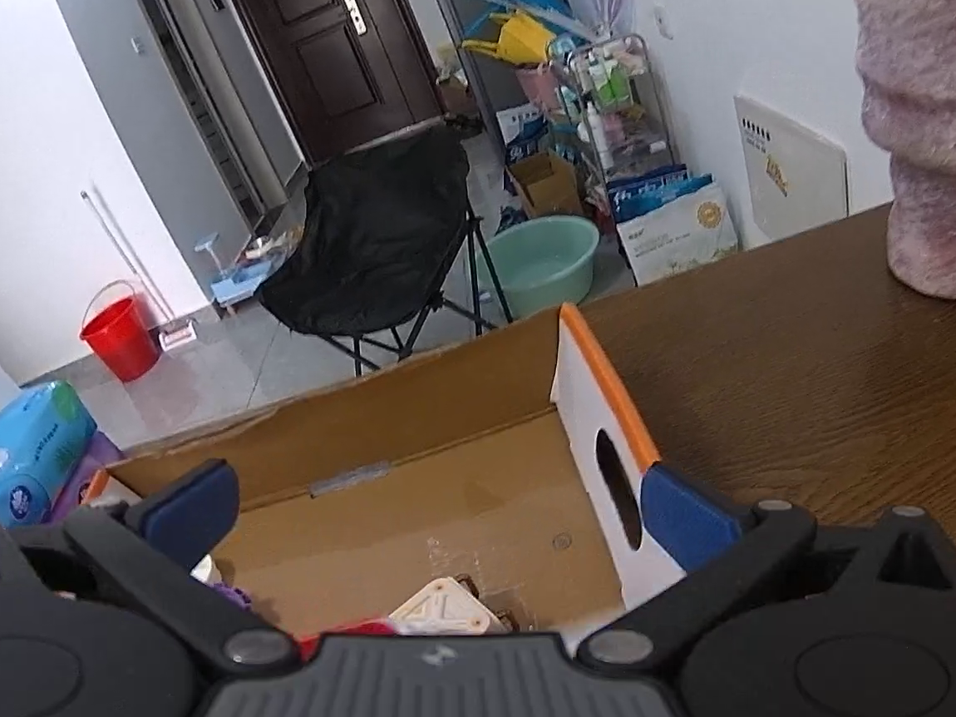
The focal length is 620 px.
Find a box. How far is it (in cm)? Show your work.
Location: (544, 178)
Opposite edges: (517, 191), (577, 181)
Size in pixels = sqrt((577 - 517)^2 + (191 - 181)^2) = 61 px
Actual size ≈ 20.8 cm
Depth = focal length * actual size / size in pixels = 620 * 20.8 / 61 = 211.4 cm
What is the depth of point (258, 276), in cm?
271.5
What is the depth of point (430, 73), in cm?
428.0
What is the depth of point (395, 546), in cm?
33.0
